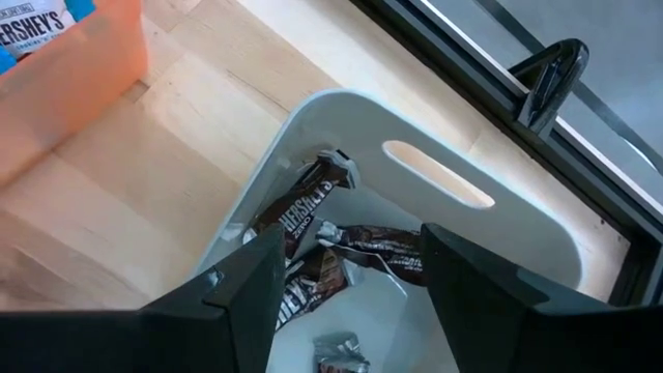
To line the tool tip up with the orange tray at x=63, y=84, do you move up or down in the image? Up.
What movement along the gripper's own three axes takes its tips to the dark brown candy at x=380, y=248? 16 mm right / 40 mm down / 61 mm forward.
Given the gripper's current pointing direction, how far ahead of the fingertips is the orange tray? 43 mm.
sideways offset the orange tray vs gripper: 118 mm left.
